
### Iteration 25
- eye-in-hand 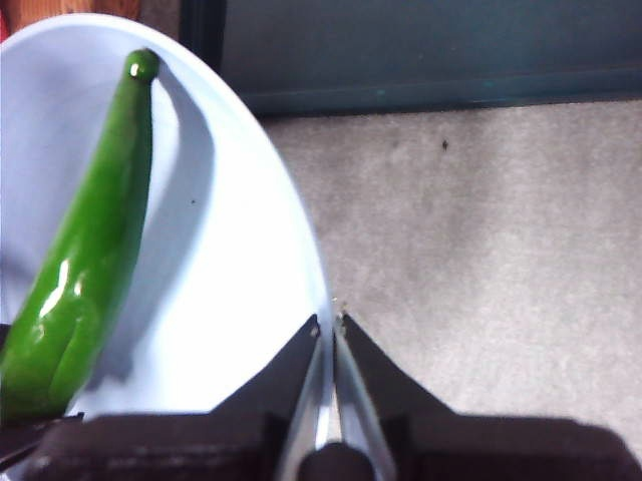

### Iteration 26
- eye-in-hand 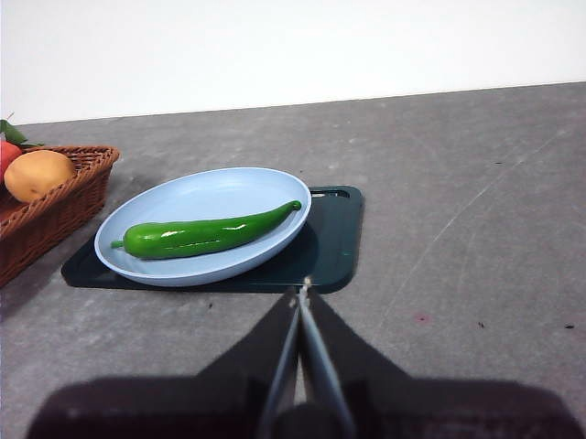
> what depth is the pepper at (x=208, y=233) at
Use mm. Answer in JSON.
{"answer_mm": 358}
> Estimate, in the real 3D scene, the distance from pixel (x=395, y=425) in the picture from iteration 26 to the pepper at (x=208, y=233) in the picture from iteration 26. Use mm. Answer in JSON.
{"answer_mm": 319}
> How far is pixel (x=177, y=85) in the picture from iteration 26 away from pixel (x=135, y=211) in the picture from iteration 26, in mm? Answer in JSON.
{"answer_mm": 443}
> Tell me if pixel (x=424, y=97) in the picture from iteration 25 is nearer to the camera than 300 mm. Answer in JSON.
{"answer": true}
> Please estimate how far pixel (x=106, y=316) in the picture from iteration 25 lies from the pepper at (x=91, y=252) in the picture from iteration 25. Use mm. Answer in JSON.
{"answer_mm": 23}
